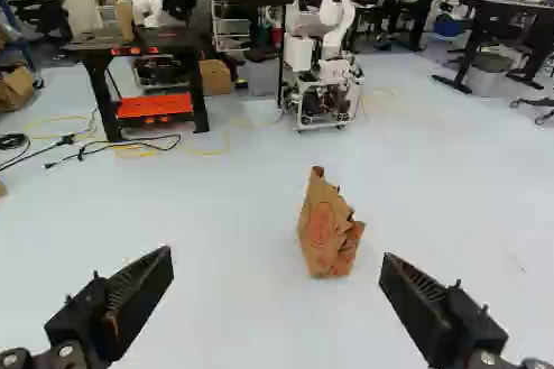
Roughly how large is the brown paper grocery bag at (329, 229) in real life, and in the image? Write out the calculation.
Real size ≈ 37.6 cm
Edges: (317, 277), (339, 190)
Apparent size = √((339 − 317)² + (277 − 190)²) = 90 px
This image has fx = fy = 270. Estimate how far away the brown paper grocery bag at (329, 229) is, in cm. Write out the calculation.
Depth = focal length × real size ÷ apparent size = 270 × 37.6 ÷ 90 = 112.8 cm
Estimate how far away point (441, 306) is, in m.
0.127
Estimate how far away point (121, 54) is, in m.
1.582
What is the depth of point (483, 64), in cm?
280.6
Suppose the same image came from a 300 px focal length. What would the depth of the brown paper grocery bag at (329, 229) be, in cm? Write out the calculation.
Depth = focal length × real size ÷ apparent size = 300 × 37.6 ÷ 90 = 125.3 cm
